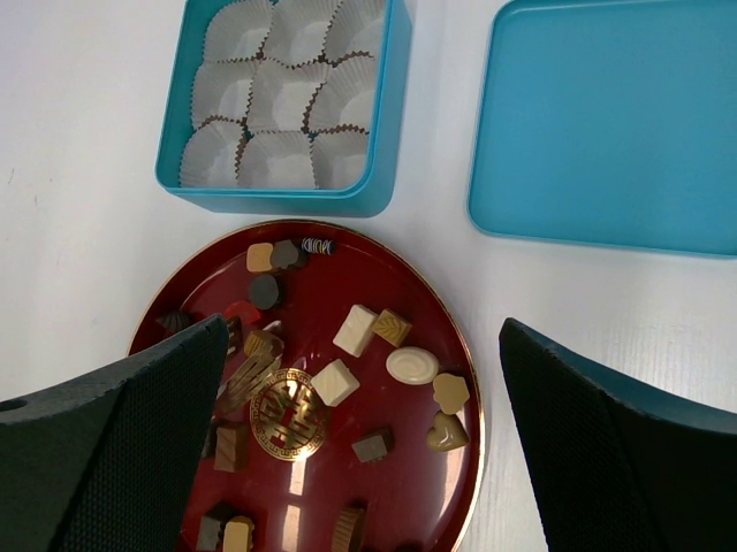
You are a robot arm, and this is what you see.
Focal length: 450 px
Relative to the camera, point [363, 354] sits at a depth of 0.339 metres.
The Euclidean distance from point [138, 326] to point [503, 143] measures 0.329 metres.
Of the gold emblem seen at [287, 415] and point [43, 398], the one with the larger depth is the gold emblem seen at [287, 415].
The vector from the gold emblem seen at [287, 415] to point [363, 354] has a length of 0.078 metres.
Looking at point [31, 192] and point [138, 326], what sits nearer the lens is point [138, 326].
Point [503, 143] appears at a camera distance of 0.334 metres.
